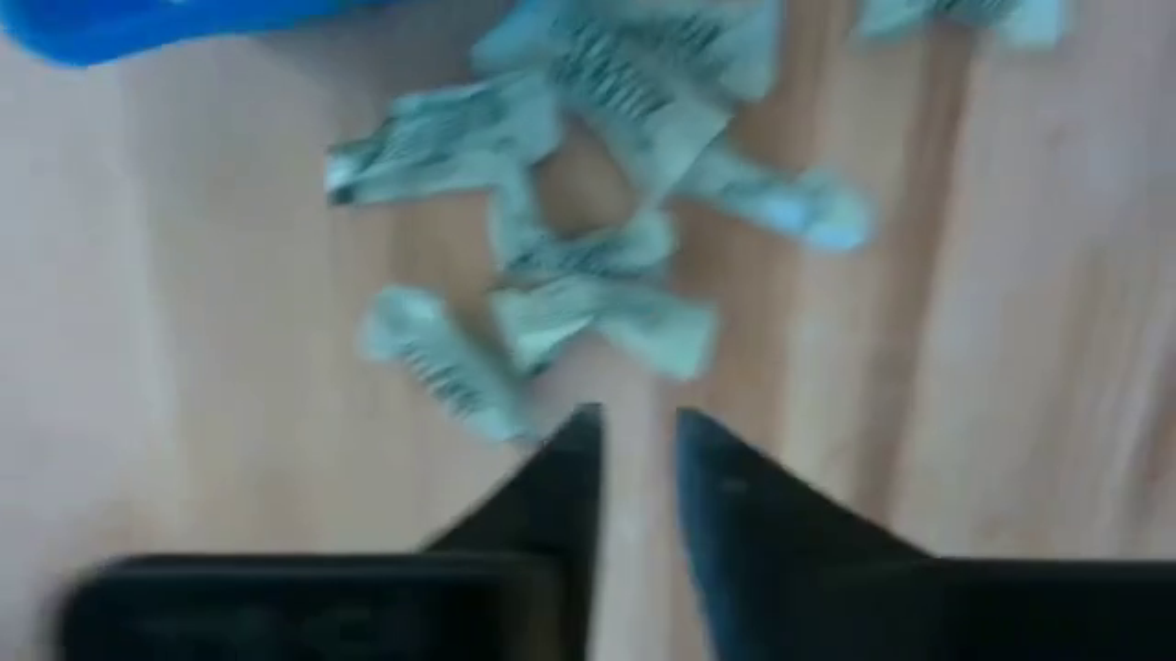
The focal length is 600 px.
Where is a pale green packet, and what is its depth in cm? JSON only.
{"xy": [410, 333], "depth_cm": 16.2}
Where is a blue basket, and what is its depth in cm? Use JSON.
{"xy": [83, 33], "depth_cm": 9.2}
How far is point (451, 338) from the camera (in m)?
0.17
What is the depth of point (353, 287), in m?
0.16
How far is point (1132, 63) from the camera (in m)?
0.17
